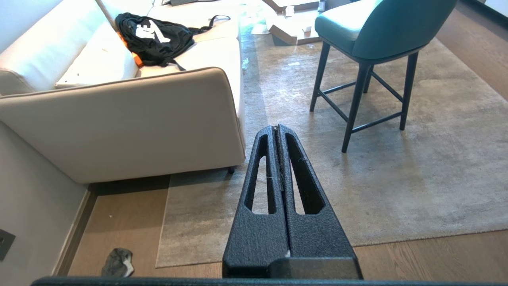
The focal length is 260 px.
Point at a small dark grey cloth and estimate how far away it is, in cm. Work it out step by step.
Pixel: (117, 263)
Opposite edges: (105, 262), (131, 262)
Size in the image = 131 − 105 = 26 px
Physical size ≈ 11.1 cm
Depth = focal length × physical size ÷ size in the image = 260 × 11.1 ÷ 26 = 111.0 cm
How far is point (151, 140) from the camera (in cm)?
105.9
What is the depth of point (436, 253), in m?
1.035
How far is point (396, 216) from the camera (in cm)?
113.6
